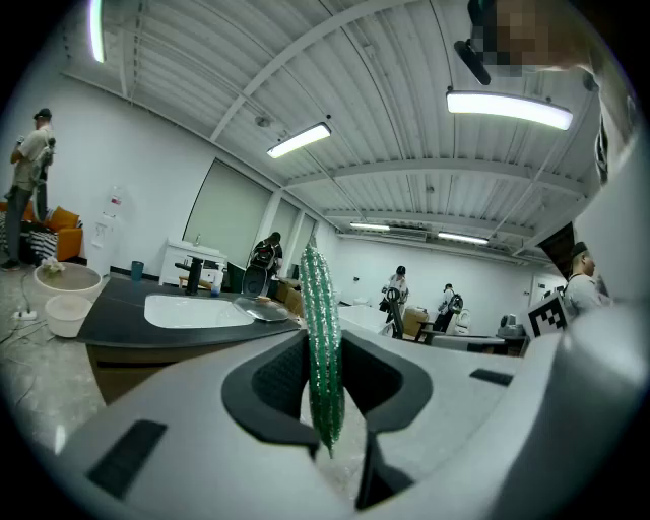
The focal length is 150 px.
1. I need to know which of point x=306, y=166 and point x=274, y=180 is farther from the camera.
Point x=274, y=180 is farther.
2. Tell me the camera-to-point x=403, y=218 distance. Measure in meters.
I'd say 3.44 metres.
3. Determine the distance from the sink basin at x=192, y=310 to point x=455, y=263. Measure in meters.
That's roughly 5.40 metres.
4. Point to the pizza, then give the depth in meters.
This photo doesn't show any pizza.
